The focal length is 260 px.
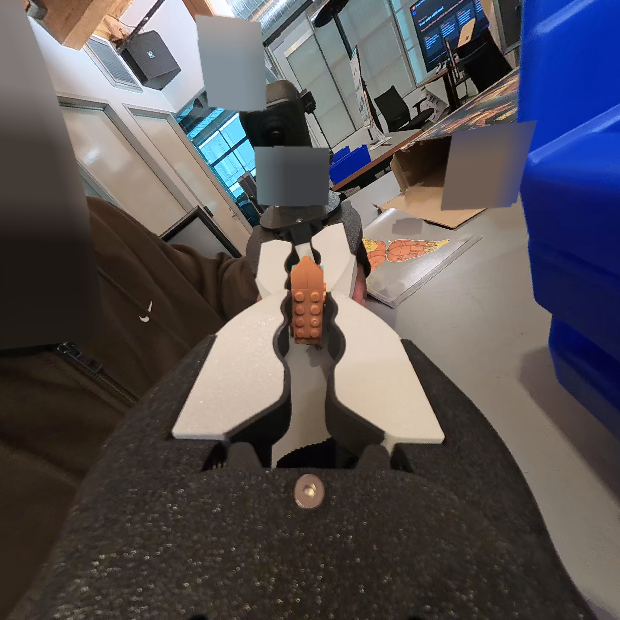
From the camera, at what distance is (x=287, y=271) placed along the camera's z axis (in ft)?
0.60

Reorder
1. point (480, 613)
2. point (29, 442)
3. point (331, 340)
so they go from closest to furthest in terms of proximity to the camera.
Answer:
1. point (480, 613)
2. point (331, 340)
3. point (29, 442)

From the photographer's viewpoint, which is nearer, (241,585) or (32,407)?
(241,585)

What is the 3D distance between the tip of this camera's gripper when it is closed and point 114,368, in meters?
0.21

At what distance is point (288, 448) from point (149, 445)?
0.17m

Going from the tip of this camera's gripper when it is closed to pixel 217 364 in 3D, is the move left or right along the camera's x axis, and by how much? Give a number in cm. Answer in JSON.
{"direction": "left", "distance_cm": 2.9}

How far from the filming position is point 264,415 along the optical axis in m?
0.07

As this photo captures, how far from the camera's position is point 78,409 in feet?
0.66

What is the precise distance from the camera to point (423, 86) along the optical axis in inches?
152.20

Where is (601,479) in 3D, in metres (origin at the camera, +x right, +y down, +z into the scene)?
(0.121, 0.071, 0.108)

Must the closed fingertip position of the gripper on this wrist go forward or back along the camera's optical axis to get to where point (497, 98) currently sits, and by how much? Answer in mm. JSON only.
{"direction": "forward", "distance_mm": 224}

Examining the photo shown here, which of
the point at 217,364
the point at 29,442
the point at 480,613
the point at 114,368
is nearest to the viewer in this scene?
the point at 480,613

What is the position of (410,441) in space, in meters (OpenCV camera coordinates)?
(0.024, 0.032, 0.063)

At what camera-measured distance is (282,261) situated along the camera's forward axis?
0.625ft

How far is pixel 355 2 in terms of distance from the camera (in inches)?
193.39

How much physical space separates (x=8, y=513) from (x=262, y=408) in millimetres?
206

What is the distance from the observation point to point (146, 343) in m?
0.28

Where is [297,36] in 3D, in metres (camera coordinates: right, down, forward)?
(-0.232, -5.097, 4.857)

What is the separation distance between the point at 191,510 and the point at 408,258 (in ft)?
1.04

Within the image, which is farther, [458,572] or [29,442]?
[29,442]

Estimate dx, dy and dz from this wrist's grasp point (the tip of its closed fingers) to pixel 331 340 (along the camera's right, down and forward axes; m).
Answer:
(0.009, 0.021, -0.039)

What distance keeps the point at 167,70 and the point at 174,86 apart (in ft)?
0.78

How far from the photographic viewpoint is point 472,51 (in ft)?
5.62

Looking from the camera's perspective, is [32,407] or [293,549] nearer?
[293,549]

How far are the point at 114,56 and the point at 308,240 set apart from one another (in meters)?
4.53

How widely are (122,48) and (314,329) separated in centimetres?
468.3

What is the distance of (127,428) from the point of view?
0.209ft
